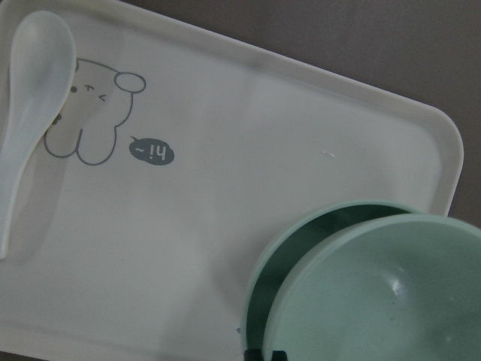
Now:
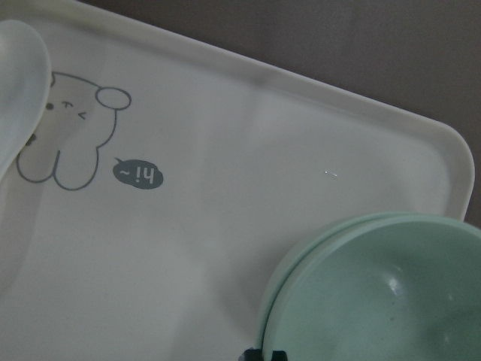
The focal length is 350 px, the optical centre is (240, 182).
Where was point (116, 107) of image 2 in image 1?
[133, 91]
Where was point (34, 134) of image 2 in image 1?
[60, 115]
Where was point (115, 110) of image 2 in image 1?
[131, 93]
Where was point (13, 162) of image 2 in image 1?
[41, 139]
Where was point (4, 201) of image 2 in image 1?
[33, 173]
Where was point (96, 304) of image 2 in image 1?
[113, 268]
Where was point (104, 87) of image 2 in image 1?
[121, 72]
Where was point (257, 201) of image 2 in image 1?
[259, 178]
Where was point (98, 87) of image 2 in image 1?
[117, 72]
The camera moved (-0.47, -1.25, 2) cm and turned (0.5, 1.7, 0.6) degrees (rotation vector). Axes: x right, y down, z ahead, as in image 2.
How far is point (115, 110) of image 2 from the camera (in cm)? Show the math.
Match in image 1: (131, 93)
Lens distortion: small
With the camera's turn undone = (131, 93) rotated by (-0.5, -1.7, -0.6) degrees = (119, 97)
Disparity in y = 97 - 110 = -13 px
Pixels from centre = 97 - 182 = -85 px
Depth = (focal length * move down - pixels from centre * move ahead) / disparity = (350 * (-1.25) - (-85) * 2) / (-13) = (-437.5 - (-170)) / (-13) = -267.5 / (-13) = 20.6 cm
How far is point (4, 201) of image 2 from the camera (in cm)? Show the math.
Match in image 1: (33, 173)
Lens distortion: small
With the camera's turn undone = (33, 173) rotated by (-0.5, -1.7, -0.6) degrees = (19, 178)
Disparity in y = 178 - 201 = -23 px
Pixels from centre = 178 - 182 = -4 px
Depth = (focal length * move down - pixels from centre * move ahead) / disparity = (350 * (-1.25) - (-4) * 2) / (-23) = (-437.5 - (-8)) / (-23) = -429.5 / (-23) = 18.7 cm
